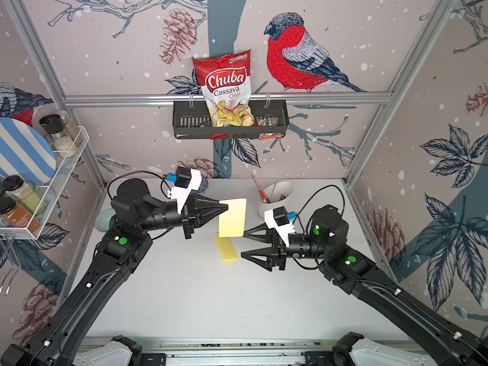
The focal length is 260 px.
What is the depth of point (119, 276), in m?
0.474
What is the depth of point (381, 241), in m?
1.055
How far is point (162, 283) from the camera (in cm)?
93.0
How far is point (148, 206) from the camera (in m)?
0.504
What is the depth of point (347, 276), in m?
0.522
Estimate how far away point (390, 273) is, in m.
0.996
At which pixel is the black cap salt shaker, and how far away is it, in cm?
(65, 148), 84.7 cm
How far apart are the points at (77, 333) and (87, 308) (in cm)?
3.9
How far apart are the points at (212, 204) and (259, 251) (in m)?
0.155
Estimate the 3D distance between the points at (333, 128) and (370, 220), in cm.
43.0
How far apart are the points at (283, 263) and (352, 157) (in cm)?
86.3
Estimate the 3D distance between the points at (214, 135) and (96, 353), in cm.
71.0
